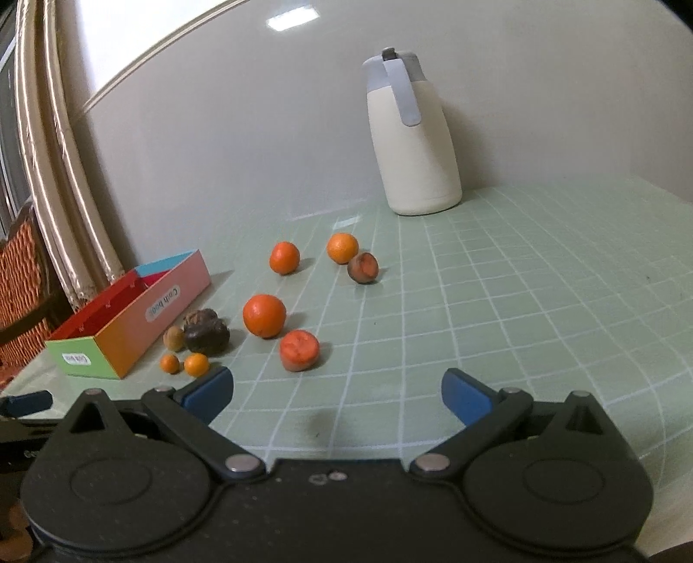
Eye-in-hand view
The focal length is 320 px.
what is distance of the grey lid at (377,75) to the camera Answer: approx. 39.2 centimeters
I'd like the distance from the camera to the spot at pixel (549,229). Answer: approx. 31.5 centimeters
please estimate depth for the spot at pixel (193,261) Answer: approx. 43.2 centimeters
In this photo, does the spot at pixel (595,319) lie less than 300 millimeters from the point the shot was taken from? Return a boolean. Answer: true
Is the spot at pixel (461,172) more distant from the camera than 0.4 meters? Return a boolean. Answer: true
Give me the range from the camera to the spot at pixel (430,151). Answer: approx. 42.0 centimeters
